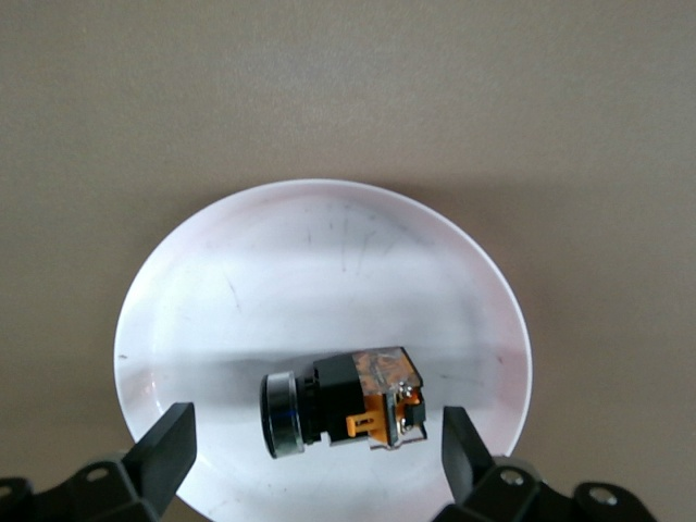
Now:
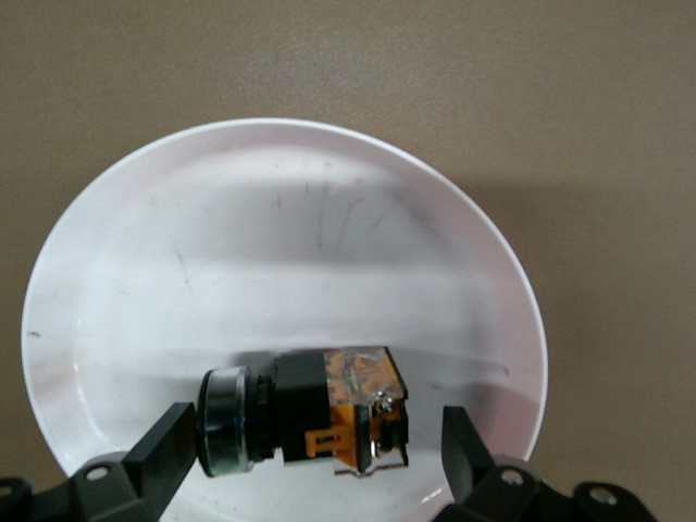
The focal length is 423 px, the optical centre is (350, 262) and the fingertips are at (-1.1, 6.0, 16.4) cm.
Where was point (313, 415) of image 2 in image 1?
[351, 404]
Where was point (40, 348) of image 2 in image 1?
[127, 367]
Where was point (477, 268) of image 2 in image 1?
[471, 280]
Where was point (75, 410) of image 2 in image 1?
[154, 414]
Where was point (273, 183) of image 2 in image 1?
[304, 224]
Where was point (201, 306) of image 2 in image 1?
[251, 324]
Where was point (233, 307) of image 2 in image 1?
[276, 323]
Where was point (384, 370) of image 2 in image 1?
[402, 365]
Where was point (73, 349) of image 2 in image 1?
[151, 366]
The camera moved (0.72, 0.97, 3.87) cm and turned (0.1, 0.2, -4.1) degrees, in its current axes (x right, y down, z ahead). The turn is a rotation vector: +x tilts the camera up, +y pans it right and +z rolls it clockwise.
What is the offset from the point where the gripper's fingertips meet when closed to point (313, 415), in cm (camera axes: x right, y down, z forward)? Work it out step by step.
Same point in image 1: (351, 404)
Lens distortion: small
Without the rotation = (351, 404) rotated by (-0.1, -0.2, 4.1) degrees = (339, 404)
Parallax in x = 339 - 313 = 26 px
Pixels from centre = 339 - 350 = -11 px
Depth = (focal length · move right - pixels from centre · move ahead) / parallax = (423 · 0.72 - (-11) · 3.87) / 26 = (304.56 - (-42.57)) / 26 = 347.13 / 26 = 13.4 cm
Right of the camera = (x - centre x) · depth / focal length = (313 - 350) · 13.4 / 423 = -1.2 cm
Down from the camera = (y - centre y) · depth / focal length = (415 - 262) · 13.4 / 423 = 4.8 cm
Offset = (right, down, depth) - fingertips = (-1.2, 4.8, 13.4) - (-1.1, 6.0, 16.4) = (-0.1, -1.2, -3.0) cm
Would the fingertips close on that exact spot? maybe
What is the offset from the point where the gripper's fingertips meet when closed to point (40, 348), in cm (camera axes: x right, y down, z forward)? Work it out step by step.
Same point in image 1: (127, 367)
Lens distortion: small
Without the rotation = (127, 367) rotated by (-0.1, -0.2, 4.1) degrees = (118, 352)
Parallax in x = 118 - 40 = 78 px
Pixels from centre = 118 - 350 = -232 px
Depth = (focal length · move right - pixels from centre · move ahead) / parallax = (423 · 0.72 - (-232) · 3.87) / 78 = (304.56 - (-897.84)) / 78 = 1202.4 / 78 = 15.4 cm
Right of the camera ≈ -11.5 cm
Down from the camera ≈ 3.2 cm
Offset = (right, down, depth) - fingertips = (-11.5, 3.2, 15.4) - (-1.1, 6.0, 16.4) = (-10.4, -2.8, -1.0) cm
Would the fingertips close on that exact spot? no
